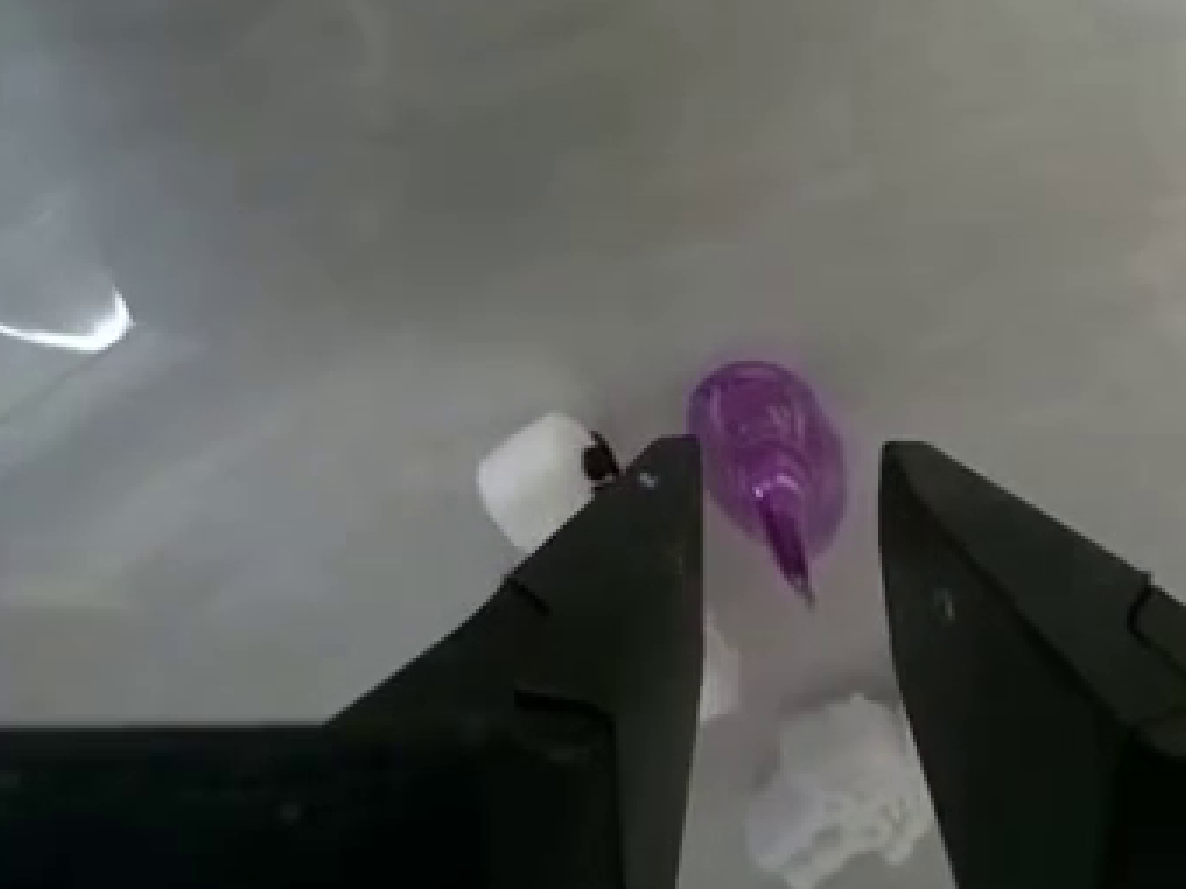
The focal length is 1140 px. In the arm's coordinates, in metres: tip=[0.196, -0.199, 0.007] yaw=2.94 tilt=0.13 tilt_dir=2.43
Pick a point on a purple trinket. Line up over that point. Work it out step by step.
Purple trinket: pixel (764, 439)
Spot straight below the gripper: (774, 425)
Offset right in the image ≈ -0.001 m
Offset up in the image ≈ -0.002 m
Image right, in the arm's axes = (cos(yaw), sin(yaw)) = (cos(2.94), sin(2.94)) = (-0.980, 0.200)
Image up, in the arm's axes = (-sin(yaw), cos(yaw)) = (-0.200, -0.980)
Move = offset right × image right + offset up × image up = -0.001 × (-0.980, 0.200) + (-0.002) × (-0.200, -0.980) = (0.001, 0.002) m
Target = tip + move = (0.196, -0.199) + (0.001, 0.002) = (0.197, -0.197) m
Distance to move = √(0.001² + 0.002²) = 0.002 m
Lined up before the move (within 0.02 m)? 0.002 < 0.02, so yes
